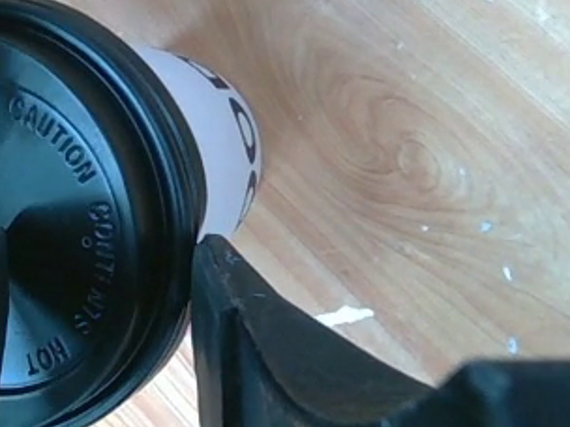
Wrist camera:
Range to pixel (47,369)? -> 141 millimetres
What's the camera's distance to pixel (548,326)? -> 244 millimetres
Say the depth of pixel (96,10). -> 252 millimetres
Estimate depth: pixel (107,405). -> 143 millimetres
